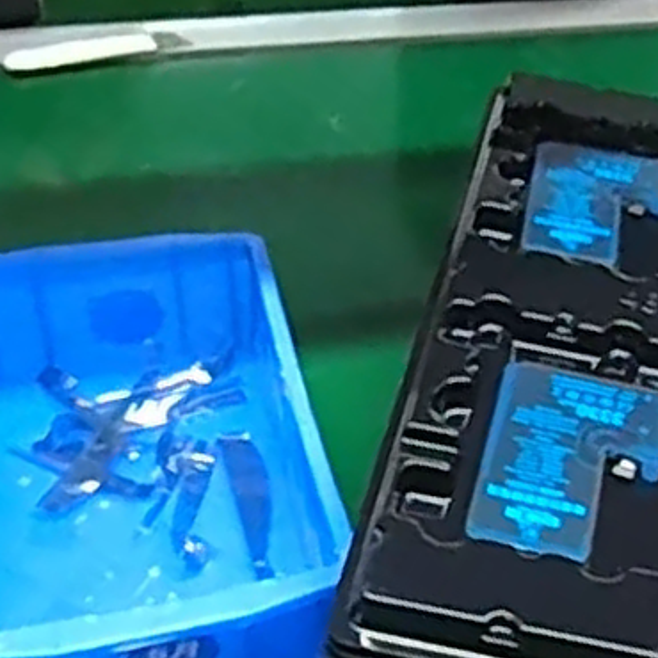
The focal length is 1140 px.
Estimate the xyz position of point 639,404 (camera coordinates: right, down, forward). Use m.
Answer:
(0.099, 0.024, 0.352)

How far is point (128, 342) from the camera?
1.714 ft

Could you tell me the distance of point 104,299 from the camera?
515 millimetres

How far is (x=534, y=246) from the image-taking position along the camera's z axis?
0.41 meters

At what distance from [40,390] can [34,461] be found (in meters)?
0.04

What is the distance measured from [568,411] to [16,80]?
0.49 metres

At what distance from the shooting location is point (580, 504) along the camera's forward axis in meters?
0.32

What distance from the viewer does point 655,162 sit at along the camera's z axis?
18.18 inches

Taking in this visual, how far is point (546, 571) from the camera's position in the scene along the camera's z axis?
11.52 inches

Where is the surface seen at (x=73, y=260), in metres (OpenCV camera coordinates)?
(-0.106, -0.028, 0.506)

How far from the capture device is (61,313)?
0.51 meters

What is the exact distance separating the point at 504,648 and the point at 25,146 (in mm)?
539

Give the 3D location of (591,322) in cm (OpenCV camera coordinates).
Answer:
(8.7, -0.2, 37.0)

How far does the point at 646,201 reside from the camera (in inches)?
17.35

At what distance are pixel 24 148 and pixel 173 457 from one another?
320 millimetres

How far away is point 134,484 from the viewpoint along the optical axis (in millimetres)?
475

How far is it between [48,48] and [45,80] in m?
0.02

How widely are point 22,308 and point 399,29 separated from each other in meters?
0.39
